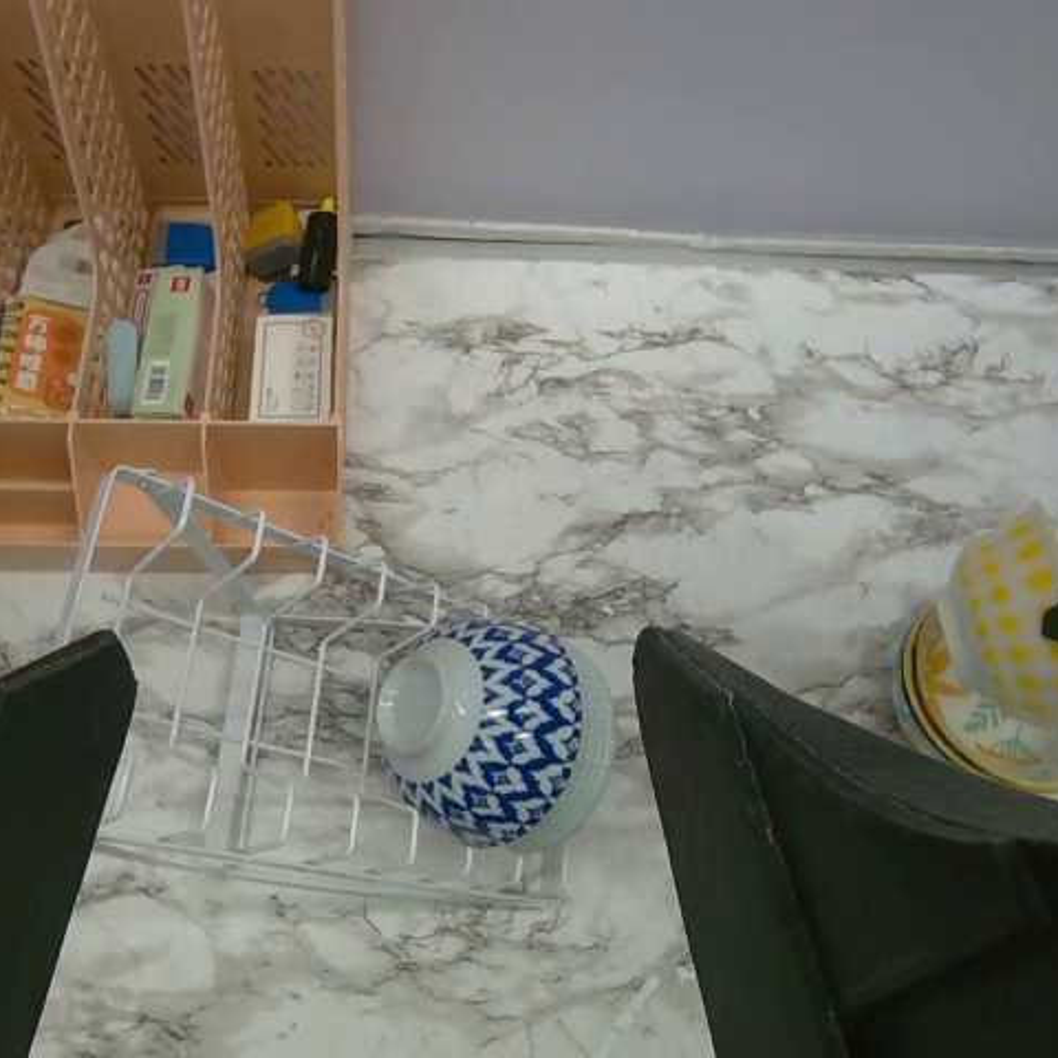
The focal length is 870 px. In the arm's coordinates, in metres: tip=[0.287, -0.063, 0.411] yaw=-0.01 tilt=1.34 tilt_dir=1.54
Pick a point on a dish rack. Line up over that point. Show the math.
Dish rack: at (252, 776)
Spot straight below the gripper: (373, 875)
Offset right in the picture: about -0.074 m
Offset up in the picture: about 0.057 m
Picture right, in the arm's axes = (cos(yaw), sin(yaw)) = (cos(-0.01), sin(-0.01)) = (1.000, -0.010)
Picture up, in the arm's axes = (-sin(yaw), cos(yaw)) = (0.010, 1.000)
Move = offset right * picture right + offset up * picture up = -0.074 * (1.000, -0.010) + 0.057 * (0.010, 1.000) = (-0.073, 0.058) m
New position = tip + move = (0.287, -0.063) + (-0.073, 0.058) = (0.214, -0.005) m
Length of the move = sqrt((-0.073)^2 + 0.058^2) = 0.093 m
Already lined up (within 0.02 m)? 0.093 >= 0.02, so no
